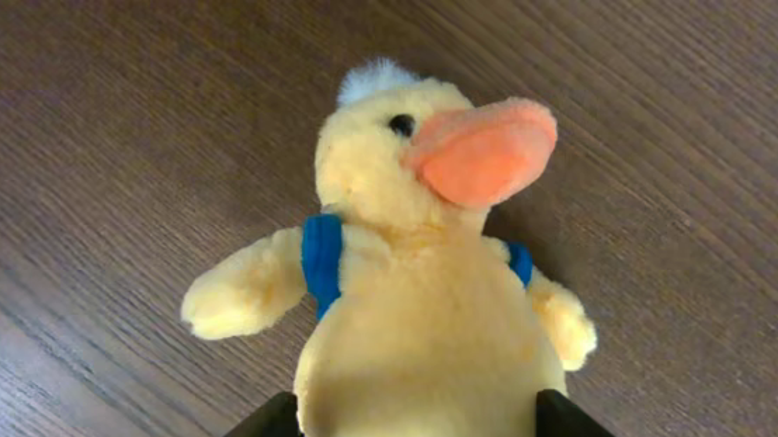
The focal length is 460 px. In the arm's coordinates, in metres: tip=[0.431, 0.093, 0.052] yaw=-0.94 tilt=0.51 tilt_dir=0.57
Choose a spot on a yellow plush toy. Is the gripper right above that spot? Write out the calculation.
Yellow plush toy: pixel (452, 332)
Spot straight below the gripper: (418, 415)
Offset right in the image ≈ 0.007 m
Offset up in the image ≈ 0.017 m
Image right, in the arm's axes = (cos(yaw), sin(yaw)) = (cos(-0.94), sin(-0.94)) = (0.590, -0.808)
Image up, in the arm's axes = (-sin(yaw), cos(yaw)) = (0.808, 0.590)
Move = offset right × image right + offset up × image up = 0.007 × (0.590, -0.808) + 0.017 × (0.808, 0.590) = (0.018, 0.004) m
New position = tip + move = (0.431, 0.093) + (0.018, 0.004) = (0.449, 0.097) m
Length of the move = √(0.018² + 0.004²) = 0.018 m
Lined up (within 0.02 m)? 0.018 < 0.02, so yes
